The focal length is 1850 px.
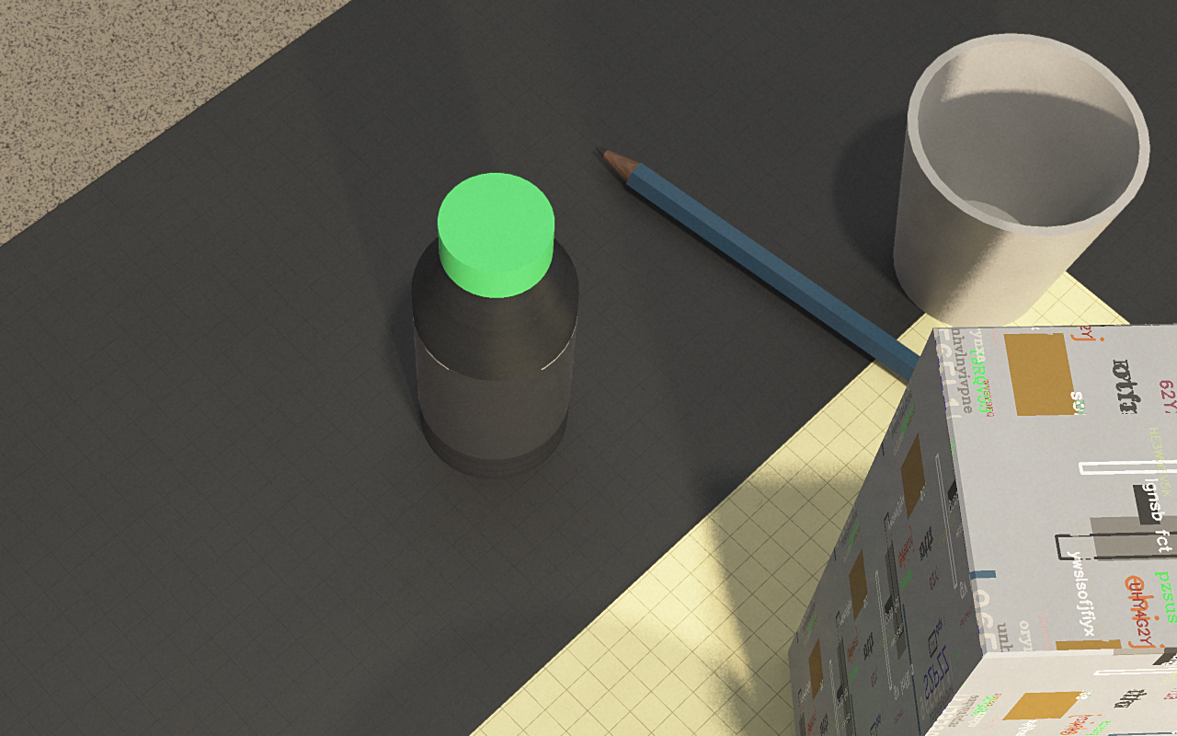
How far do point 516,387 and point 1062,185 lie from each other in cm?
19.6

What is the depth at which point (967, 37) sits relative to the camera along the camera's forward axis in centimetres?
65.1

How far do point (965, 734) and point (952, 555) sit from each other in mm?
47

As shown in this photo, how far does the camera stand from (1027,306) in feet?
1.926

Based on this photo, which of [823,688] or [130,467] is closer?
[823,688]

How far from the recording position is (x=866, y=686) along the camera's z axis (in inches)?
17.12

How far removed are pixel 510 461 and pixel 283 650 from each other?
0.086 m

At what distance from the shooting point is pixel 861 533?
43.8 cm

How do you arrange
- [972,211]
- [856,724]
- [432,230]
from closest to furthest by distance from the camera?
[856,724], [972,211], [432,230]

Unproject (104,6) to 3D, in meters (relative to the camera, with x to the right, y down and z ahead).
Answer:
(-0.390, -0.291, 1.495)

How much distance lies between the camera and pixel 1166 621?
1.115ft

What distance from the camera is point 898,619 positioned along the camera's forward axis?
0.401m

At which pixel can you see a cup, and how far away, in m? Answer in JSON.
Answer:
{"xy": [1011, 165], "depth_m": 0.597}

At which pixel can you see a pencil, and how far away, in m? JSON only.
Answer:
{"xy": [764, 264], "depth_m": 0.593}

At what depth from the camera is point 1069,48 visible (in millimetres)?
556

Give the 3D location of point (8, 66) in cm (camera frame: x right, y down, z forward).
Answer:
(-45.8, -23.8, 146.4)

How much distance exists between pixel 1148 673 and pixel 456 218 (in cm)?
21.1

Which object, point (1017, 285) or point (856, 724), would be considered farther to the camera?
point (1017, 285)

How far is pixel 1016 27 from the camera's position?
2.147 ft
